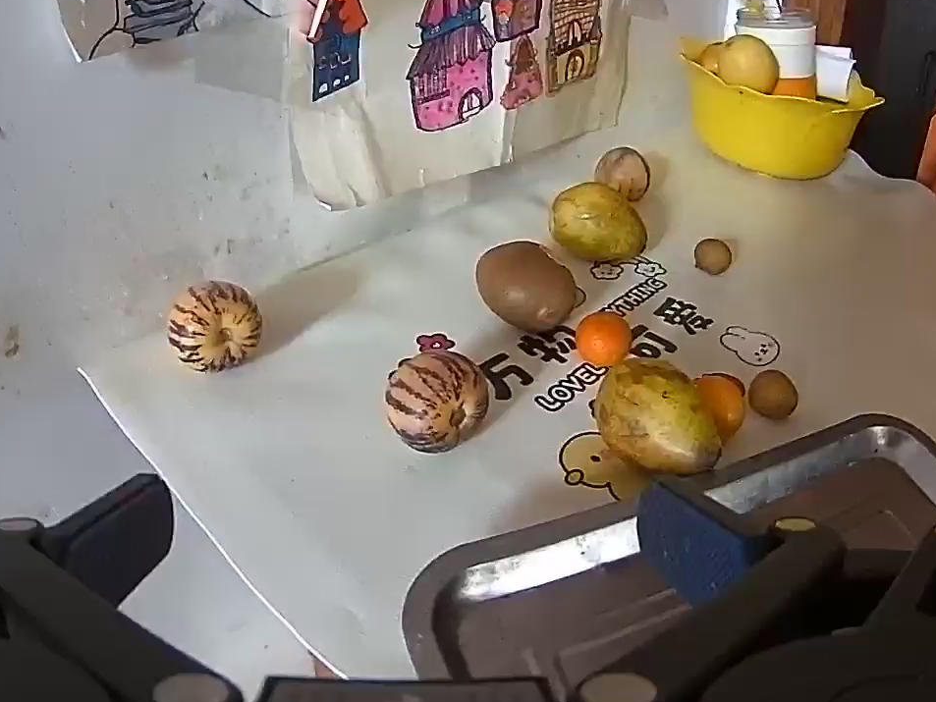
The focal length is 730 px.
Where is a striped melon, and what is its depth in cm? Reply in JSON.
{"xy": [214, 321], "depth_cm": 38.4}
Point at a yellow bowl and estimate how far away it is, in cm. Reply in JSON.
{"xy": [782, 135], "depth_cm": 60.1}
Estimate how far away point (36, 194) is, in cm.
35.5
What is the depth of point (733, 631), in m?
0.068
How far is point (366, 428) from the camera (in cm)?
37.6
